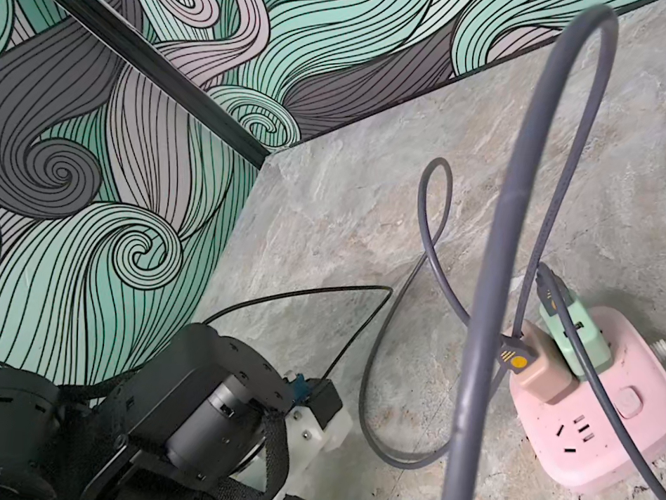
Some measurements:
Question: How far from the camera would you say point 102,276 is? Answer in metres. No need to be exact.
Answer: 0.77 metres

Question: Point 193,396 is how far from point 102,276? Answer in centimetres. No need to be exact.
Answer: 56 centimetres

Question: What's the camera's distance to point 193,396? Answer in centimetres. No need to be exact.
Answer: 26 centimetres

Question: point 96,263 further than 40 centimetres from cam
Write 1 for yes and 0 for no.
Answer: 1

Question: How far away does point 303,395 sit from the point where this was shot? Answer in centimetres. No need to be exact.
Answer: 38 centimetres

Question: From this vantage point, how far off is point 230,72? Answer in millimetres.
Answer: 813 millimetres

